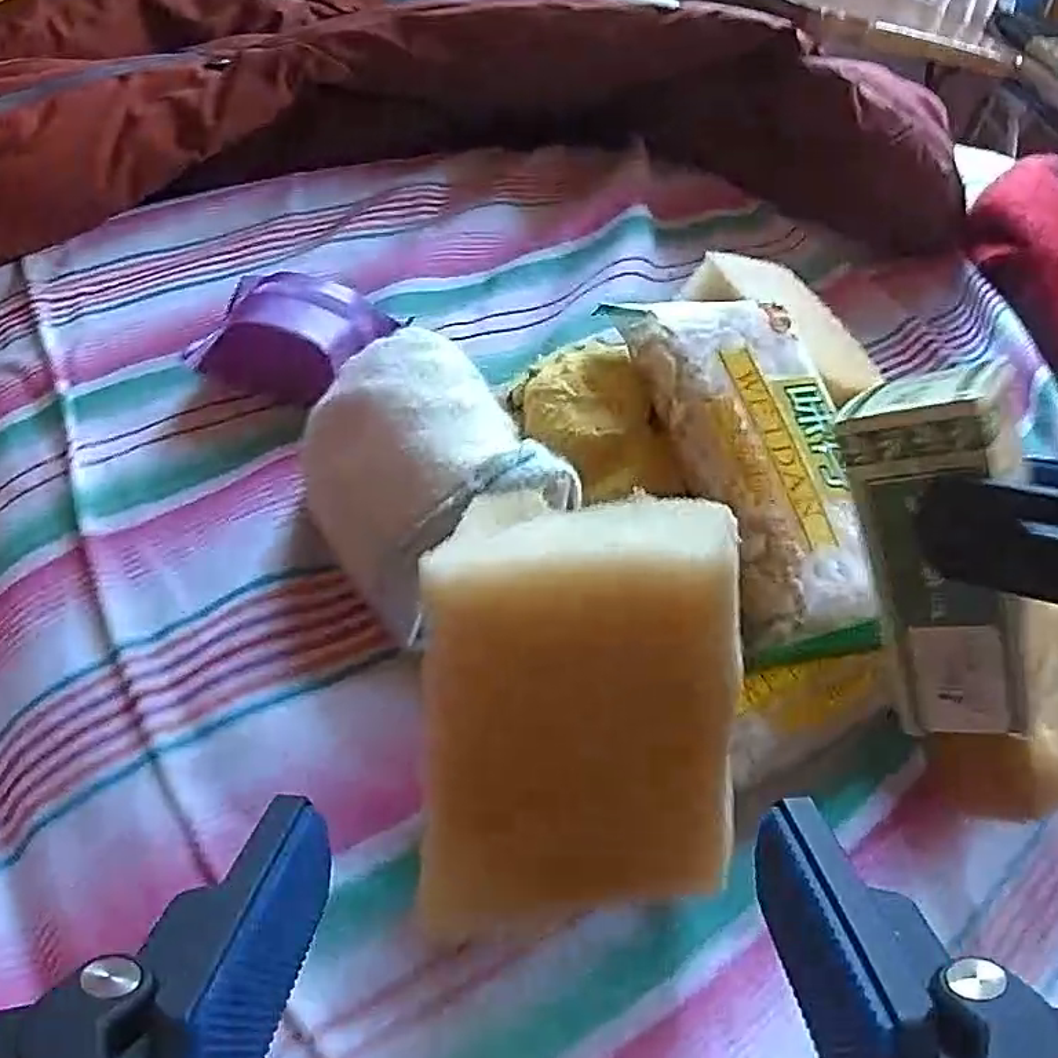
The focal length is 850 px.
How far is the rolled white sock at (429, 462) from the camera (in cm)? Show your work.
Physical size ≈ 5.5 cm
Endpoints: (331, 550), (500, 401)
Apparent size = √((500 − 331)² + (550 − 401)²) = 225 px
Distance = focal length × physical size / apparent size = 850 × 5.5 / 225 = 20.8 cm
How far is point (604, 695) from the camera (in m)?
0.142
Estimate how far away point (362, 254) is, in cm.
31.4
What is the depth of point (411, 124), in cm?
36.2
